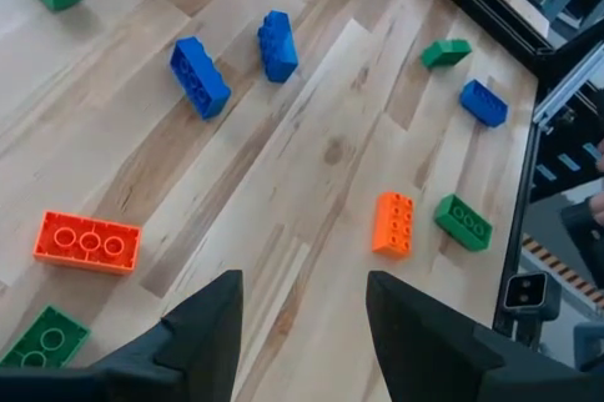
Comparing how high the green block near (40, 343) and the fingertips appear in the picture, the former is lower.
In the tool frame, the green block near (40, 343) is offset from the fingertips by 156 millimetres to the left, 102 millimetres down and 112 millimetres forward.
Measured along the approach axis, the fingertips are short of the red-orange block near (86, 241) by 162 millimetres.
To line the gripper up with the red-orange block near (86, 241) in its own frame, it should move 142 millimetres to the left and 54 millimetres down.
